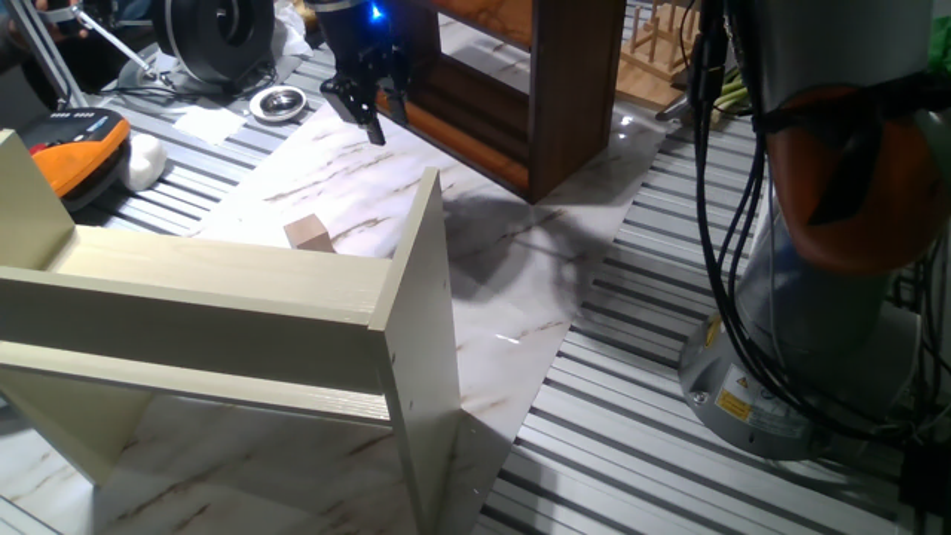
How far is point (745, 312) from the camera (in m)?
0.699
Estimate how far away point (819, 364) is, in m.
0.671
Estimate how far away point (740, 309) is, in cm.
70.4
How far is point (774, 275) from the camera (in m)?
0.681
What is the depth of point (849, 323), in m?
0.652
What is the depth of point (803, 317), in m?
0.661
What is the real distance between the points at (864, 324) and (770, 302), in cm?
8.5
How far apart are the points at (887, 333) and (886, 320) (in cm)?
1.8
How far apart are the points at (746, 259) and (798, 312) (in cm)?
7.9
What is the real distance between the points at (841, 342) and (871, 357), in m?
0.048
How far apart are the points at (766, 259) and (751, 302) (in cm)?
4.6
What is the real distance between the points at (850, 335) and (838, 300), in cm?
3.4
